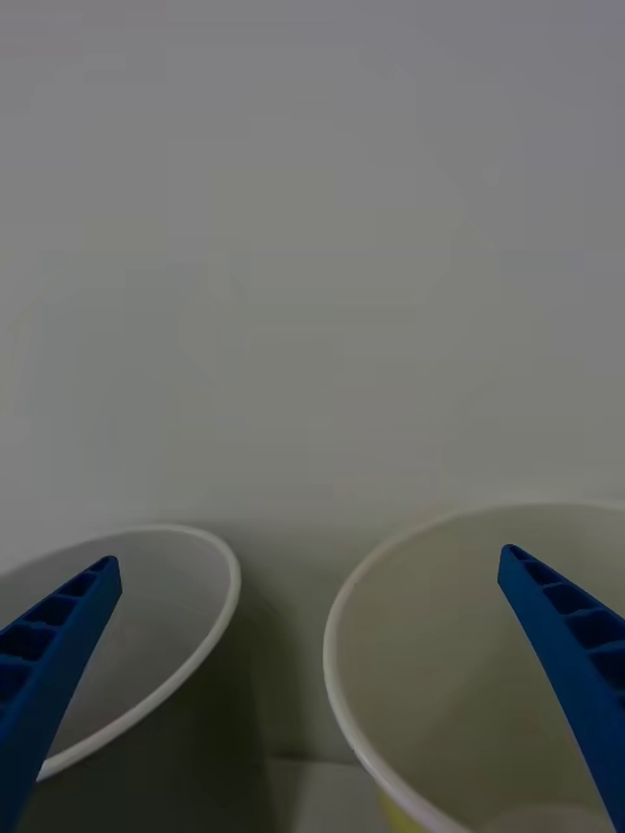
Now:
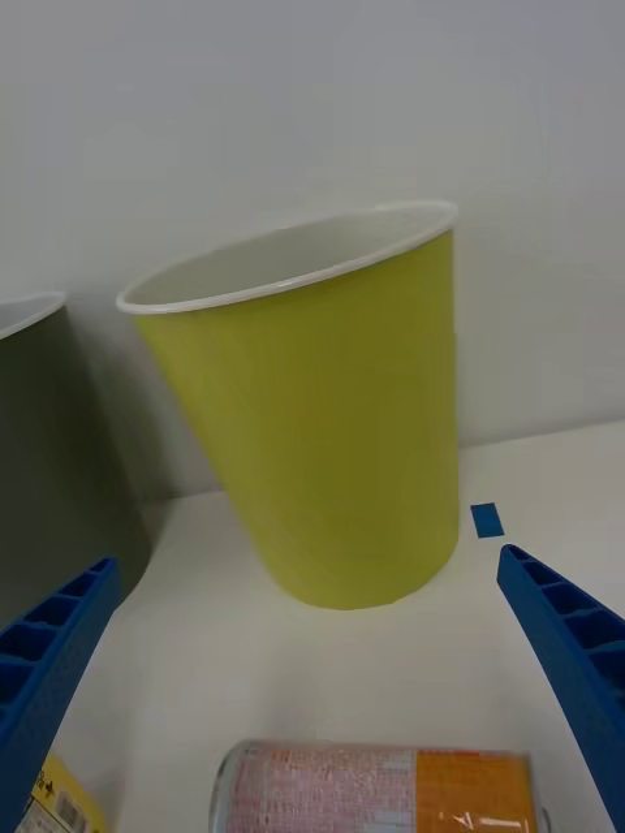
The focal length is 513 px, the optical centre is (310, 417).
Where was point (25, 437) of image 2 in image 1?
[162, 778]
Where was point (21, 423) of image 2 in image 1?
[161, 762]
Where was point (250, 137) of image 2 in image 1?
[481, 389]
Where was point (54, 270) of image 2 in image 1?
[211, 495]
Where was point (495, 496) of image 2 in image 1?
out of view
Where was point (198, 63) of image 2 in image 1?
[430, 304]
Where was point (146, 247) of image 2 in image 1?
[324, 489]
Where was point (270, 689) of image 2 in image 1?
out of view
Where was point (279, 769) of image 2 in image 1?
out of view
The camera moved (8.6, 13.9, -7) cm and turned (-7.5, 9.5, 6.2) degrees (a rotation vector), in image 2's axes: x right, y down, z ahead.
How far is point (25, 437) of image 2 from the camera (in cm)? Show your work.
In image 1: (162, 778)
Lens distortion: small
With the camera's turn undone = (162, 778) rotated by (7.5, -9.5, -6.2) degrees = (118, 719)
Shift in y = 719 - 437 = 282 px
Pixels from centre = 719 - 417 = 302 px
Depth = (focal length * move down - pixels from centre * move ahead) / shift = (513 * 13.9 - 302 * (-7)) / 282 = (7130.7 - (-2114)) / 282 = 9244.7 / 282 = 32.8 cm
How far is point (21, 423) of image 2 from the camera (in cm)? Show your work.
In image 1: (161, 762)
Lens distortion: small
With the camera's turn undone = (161, 762) rotated by (7.5, -9.5, -6.2) degrees = (114, 705)
Shift in y = 705 - 423 = 282 px
Pixels from centre = 705 - 417 = 288 px
Depth = (focal length * move down - pixels from centre * move ahead) / shift = (513 * 13.9 - 288 * (-7)) / 282 = (7130.7 - (-2016)) / 282 = 9146.7 / 282 = 32.4 cm
